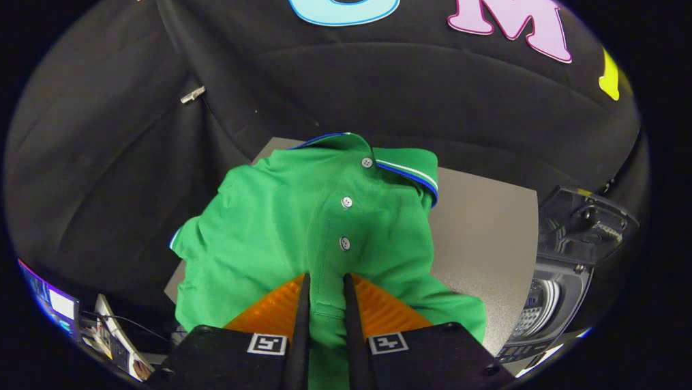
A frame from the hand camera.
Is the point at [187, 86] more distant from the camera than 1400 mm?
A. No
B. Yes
A. No
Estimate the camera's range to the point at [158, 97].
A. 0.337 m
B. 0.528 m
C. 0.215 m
B. 0.528 m
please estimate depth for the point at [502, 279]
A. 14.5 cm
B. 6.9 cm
A. 14.5 cm
